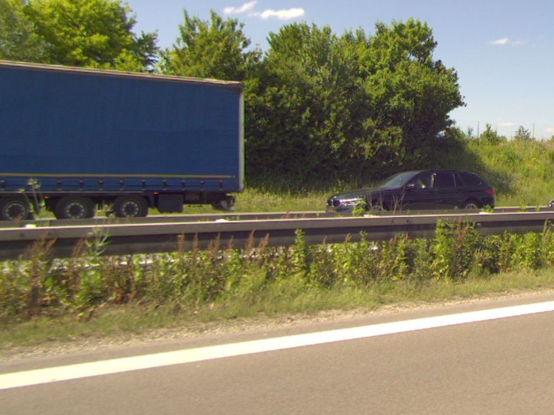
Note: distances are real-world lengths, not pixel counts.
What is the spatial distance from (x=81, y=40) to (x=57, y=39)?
1.18 metres

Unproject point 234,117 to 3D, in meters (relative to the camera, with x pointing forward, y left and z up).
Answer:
(18.50, 1.20, 2.55)

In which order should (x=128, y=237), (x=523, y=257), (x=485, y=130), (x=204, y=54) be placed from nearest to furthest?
(x=128, y=237) → (x=523, y=257) → (x=204, y=54) → (x=485, y=130)

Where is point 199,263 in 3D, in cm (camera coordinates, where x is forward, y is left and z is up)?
(671, 77, -55)

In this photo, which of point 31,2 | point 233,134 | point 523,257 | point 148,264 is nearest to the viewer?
point 148,264

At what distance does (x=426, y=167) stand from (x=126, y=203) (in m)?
21.5

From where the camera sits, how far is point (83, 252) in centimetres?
624

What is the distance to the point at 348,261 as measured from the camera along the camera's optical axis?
7903mm

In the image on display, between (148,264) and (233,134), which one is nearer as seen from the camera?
(148,264)

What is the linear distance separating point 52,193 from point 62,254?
443 inches

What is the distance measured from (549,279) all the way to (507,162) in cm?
3225

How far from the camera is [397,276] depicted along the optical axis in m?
7.15

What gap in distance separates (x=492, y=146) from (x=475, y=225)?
3224 cm

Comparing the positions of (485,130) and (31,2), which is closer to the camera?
(31,2)

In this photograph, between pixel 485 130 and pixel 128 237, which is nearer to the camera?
pixel 128 237

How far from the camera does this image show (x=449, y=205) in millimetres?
8902

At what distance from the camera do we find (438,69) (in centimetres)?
3452

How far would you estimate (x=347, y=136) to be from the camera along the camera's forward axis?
105 feet

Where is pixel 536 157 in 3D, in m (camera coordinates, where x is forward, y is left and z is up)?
(37.97, -16.99, 3.04)

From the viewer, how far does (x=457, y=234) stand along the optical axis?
784cm

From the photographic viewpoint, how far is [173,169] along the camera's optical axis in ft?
59.0

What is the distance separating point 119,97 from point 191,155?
2.36m

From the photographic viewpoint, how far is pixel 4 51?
2965cm
